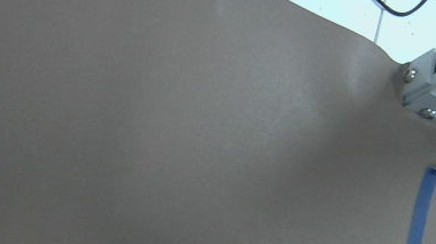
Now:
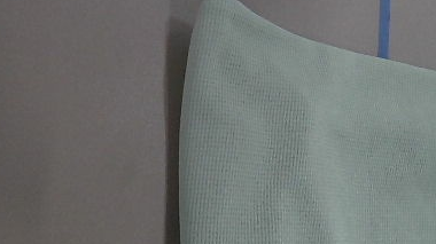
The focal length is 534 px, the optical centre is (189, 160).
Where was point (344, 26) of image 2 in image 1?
out of view
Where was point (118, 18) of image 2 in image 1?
out of view
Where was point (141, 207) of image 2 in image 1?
out of view
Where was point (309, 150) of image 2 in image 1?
out of view
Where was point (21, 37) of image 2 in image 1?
out of view
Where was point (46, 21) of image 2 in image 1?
out of view
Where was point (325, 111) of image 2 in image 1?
out of view
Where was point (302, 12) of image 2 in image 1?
out of view
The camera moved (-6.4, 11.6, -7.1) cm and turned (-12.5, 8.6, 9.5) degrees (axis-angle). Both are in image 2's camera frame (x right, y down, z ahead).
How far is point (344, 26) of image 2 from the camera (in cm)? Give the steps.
Same point in image 1: out of view, so can't triangulate
Estimated depth: about 36.1 cm
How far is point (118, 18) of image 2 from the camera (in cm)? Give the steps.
Same point in image 1: out of view, so can't triangulate
Estimated depth: about 28.4 cm
